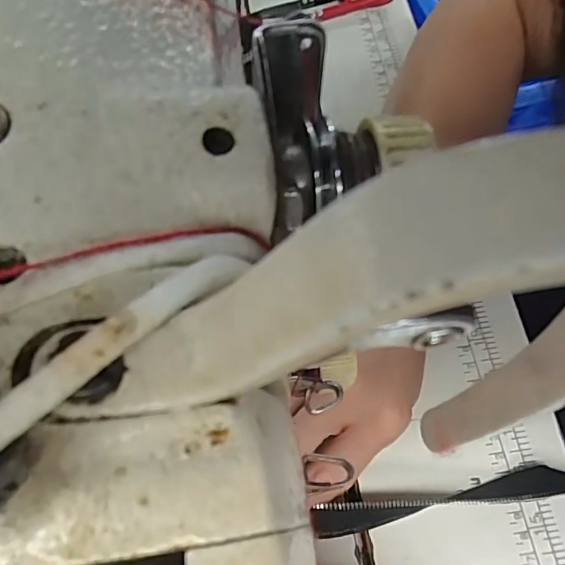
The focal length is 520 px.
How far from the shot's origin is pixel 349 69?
375 mm

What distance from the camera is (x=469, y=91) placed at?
0.30 metres

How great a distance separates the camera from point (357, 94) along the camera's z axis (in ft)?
1.20

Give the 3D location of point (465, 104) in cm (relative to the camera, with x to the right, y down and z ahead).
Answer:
(9.7, -9.2, 30.0)

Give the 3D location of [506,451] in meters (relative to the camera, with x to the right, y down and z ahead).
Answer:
(0.116, 0.089, 0.268)

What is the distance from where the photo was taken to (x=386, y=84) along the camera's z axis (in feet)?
1.22

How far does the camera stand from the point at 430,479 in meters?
0.26

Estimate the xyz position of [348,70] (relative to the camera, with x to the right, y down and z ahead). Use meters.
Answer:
(0.043, -0.139, 0.374)

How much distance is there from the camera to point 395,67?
1.242 ft

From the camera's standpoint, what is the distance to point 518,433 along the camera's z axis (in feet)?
0.89

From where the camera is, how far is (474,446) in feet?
0.89

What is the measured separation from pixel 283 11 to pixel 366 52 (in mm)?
66

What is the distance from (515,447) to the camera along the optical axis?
0.27 m
